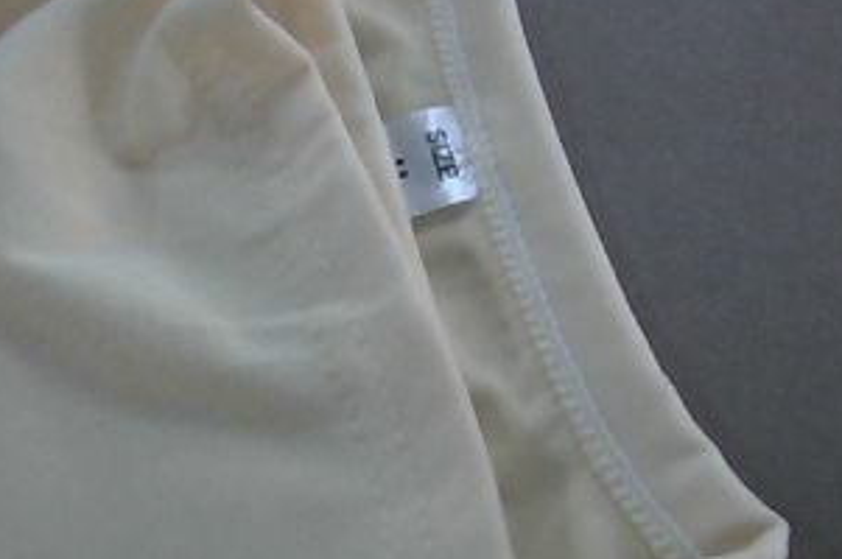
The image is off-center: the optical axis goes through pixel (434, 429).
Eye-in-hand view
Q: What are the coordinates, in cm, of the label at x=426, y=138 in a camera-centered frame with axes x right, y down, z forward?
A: (-0.1, -5.0, 22.1)
